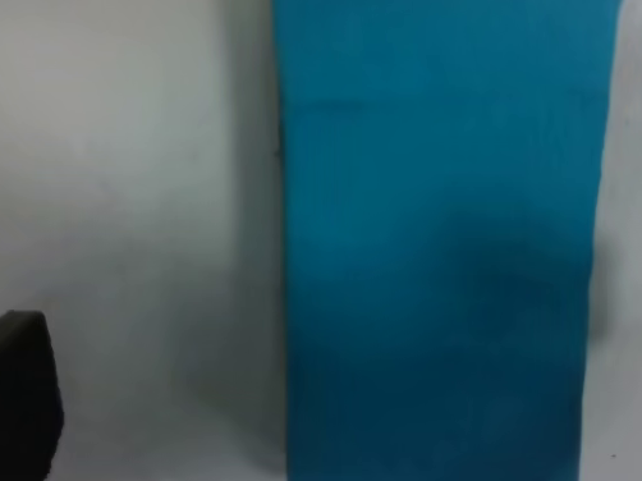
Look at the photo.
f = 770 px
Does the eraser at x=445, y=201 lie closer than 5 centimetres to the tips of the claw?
Yes.
